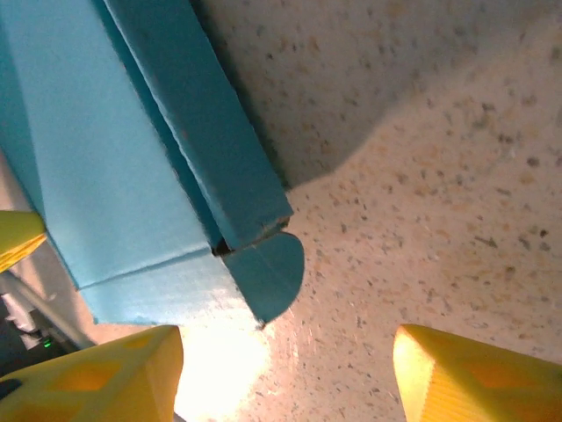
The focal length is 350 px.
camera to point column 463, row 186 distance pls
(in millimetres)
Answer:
About 88 mm
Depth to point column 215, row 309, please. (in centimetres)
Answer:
About 12 cm
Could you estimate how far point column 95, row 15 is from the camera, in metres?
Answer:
About 0.10 m
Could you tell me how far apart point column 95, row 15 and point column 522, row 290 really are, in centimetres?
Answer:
About 14 cm
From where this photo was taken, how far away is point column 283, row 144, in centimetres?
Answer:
About 12 cm
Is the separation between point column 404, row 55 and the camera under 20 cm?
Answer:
Yes
